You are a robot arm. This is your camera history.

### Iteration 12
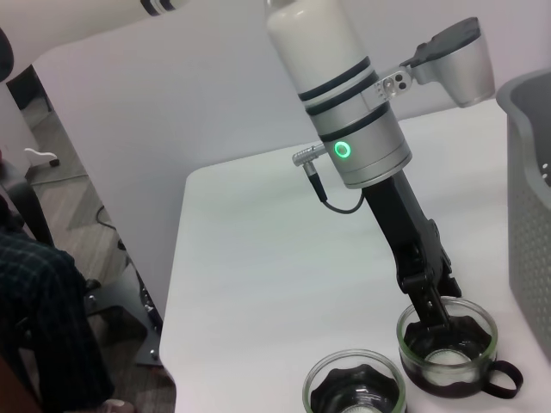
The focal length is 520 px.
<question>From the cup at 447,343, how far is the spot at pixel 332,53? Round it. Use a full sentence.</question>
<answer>Going straight from the cup at 447,343 to the spot at pixel 332,53 covers 26 centimeters.</answer>

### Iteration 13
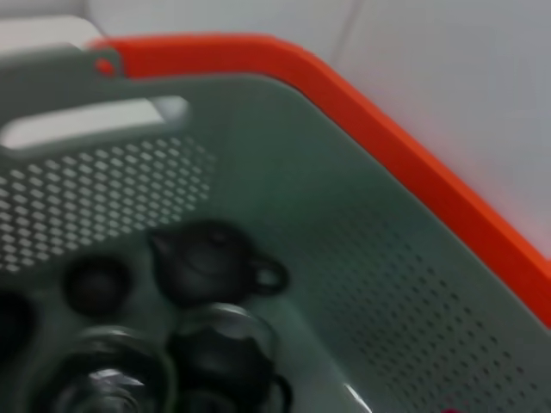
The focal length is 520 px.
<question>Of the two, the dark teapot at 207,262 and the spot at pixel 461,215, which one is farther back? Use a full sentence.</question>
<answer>Between the spot at pixel 461,215 and the dark teapot at 207,262, the one that lies farther from the camera is the dark teapot at 207,262.</answer>
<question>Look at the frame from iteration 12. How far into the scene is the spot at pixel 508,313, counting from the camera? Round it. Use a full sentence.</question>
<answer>In camera coordinates, the spot at pixel 508,313 has a depth of 47 centimeters.</answer>
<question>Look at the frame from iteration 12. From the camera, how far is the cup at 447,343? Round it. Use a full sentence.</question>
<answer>The camera is separated from the cup at 447,343 by 44 centimeters.</answer>
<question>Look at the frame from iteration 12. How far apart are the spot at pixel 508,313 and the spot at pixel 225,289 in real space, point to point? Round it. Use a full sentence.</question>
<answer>The segment joining the spot at pixel 508,313 and the spot at pixel 225,289 has a length of 29 centimeters.</answer>
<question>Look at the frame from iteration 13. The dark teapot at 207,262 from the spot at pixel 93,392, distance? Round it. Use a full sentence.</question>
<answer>The distance separating the dark teapot at 207,262 and the spot at pixel 93,392 is roughly 12 centimeters.</answer>
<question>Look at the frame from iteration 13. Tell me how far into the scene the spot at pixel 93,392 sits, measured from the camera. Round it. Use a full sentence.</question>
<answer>The distance between the lens and the spot at pixel 93,392 is 29 centimeters.</answer>
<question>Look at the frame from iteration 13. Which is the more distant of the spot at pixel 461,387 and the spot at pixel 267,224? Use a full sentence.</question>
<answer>Between the spot at pixel 461,387 and the spot at pixel 267,224, the more distant from the lens is the spot at pixel 267,224.</answer>
